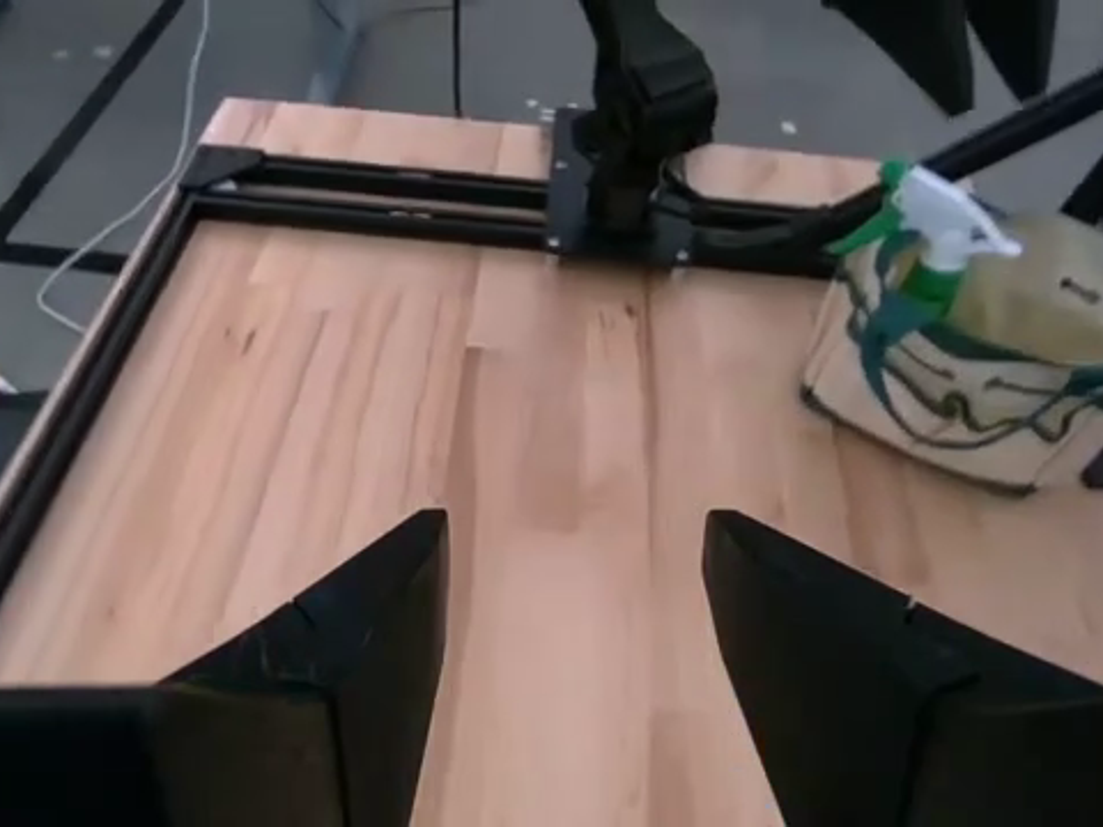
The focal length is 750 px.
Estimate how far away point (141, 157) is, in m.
2.050
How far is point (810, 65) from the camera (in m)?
2.536
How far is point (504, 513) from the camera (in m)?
0.493
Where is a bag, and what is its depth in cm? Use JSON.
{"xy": [1000, 389], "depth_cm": 43.3}
